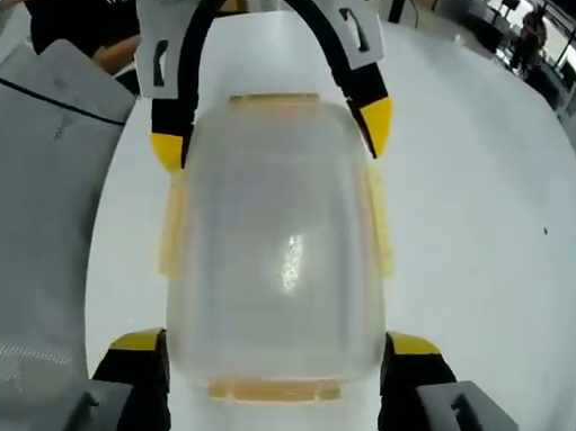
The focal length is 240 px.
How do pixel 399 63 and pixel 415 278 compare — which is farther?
pixel 399 63

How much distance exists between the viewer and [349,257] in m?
0.18

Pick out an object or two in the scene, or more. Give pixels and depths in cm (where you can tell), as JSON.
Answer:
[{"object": "container", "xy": [277, 254], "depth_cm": 18.3}, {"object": "chair", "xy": [14, 238]}]

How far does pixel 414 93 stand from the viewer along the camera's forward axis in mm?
265

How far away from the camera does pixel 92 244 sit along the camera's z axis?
18.3 cm

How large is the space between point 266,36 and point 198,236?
0.35 meters

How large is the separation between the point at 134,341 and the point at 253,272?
0.338ft

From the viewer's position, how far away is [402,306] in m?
0.17

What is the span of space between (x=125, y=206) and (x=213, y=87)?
179 mm

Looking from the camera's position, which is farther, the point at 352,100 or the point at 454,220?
the point at 454,220

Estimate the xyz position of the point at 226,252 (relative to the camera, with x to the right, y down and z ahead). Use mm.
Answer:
(-49, 29, 184)

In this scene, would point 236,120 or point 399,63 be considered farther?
point 399,63

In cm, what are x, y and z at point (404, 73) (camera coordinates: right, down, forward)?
(17.8, -21.6, 28.4)

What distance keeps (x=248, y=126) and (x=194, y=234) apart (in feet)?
0.36

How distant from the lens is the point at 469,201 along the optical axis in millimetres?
204

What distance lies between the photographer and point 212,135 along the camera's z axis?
0.20 meters

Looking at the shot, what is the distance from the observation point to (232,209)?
0.19 m

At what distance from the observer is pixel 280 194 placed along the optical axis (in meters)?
0.20
